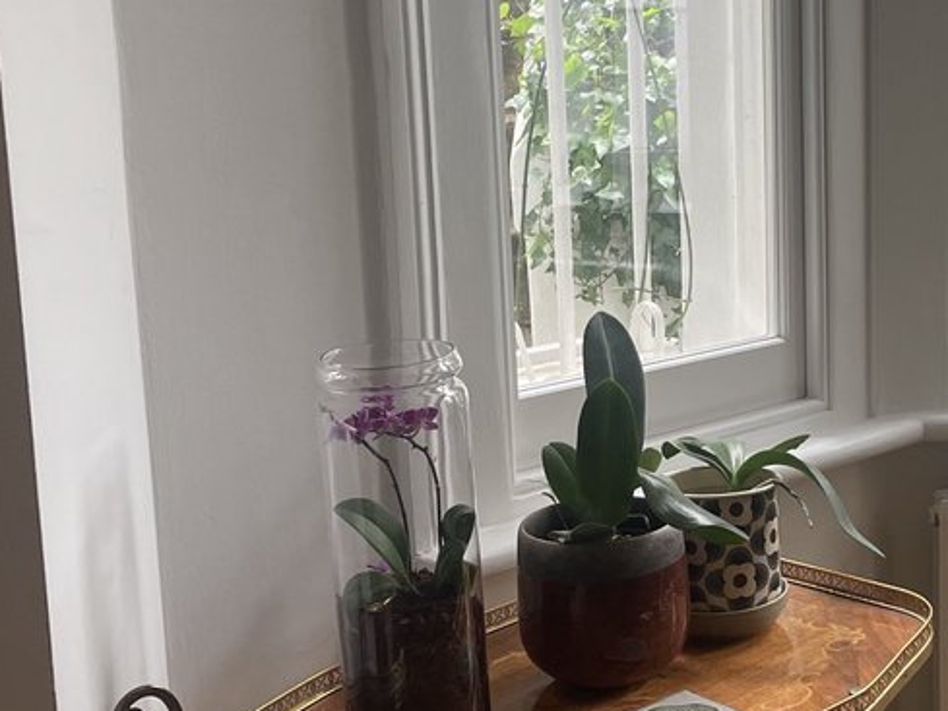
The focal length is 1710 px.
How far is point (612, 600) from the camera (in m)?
1.600
